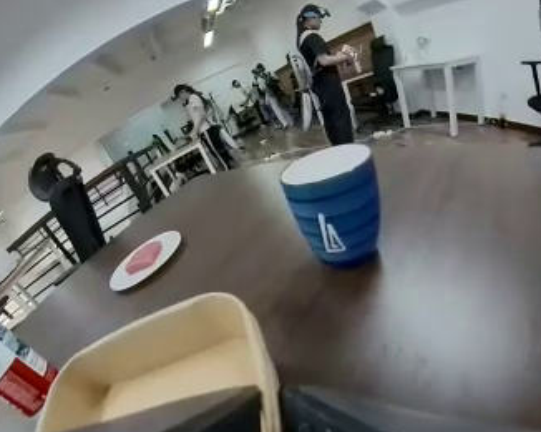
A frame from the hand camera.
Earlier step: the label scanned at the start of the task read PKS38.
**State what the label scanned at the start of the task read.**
PKS38

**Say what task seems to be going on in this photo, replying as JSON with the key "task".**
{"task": "handling or arranging items on a dark tabletop"}

**At what distance from the camera does the spot at pixel x=387, y=44 appear?**
288.9 cm.

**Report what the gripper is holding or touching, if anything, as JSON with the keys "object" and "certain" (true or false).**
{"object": "cream-colored open container, apparently touching its rim", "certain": false}

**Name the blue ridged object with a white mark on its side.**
A cup

**From where this photo was taken, how far away is the spot at pixel x=374, y=283?**
20.2 cm.

**I'd like the distance from the camera to the container at x=143, y=361.**
14.6 cm.

